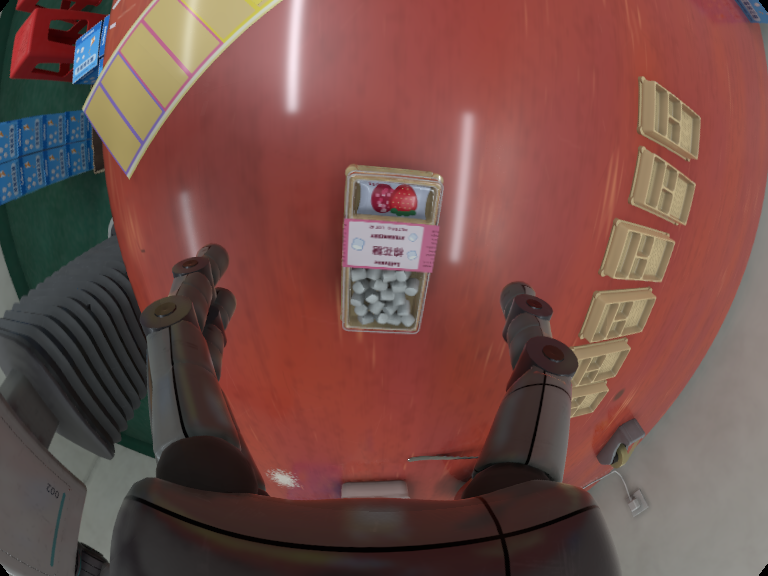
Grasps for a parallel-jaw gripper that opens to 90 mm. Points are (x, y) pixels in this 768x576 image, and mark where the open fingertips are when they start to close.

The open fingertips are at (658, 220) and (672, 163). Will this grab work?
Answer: Yes

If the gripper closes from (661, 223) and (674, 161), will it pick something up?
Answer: Yes

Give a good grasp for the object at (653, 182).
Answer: [[654, 221], [668, 157]]

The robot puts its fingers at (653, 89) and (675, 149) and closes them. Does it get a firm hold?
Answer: No

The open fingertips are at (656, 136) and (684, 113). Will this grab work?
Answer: No

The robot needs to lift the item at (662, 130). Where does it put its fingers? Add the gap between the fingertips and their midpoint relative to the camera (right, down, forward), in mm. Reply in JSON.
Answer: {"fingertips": [[664, 155], [673, 92]], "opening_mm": 80, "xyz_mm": [302, -174, 152]}

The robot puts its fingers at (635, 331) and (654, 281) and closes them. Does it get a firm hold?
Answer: No

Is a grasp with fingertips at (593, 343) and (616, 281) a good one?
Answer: Yes

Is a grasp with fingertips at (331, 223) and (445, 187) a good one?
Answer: Yes

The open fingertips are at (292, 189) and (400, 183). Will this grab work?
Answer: No

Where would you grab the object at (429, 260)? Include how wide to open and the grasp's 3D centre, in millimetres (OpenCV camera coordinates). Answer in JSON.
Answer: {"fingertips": [[330, 244], [438, 252]], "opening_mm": 81, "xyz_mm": [1, -29, 208]}

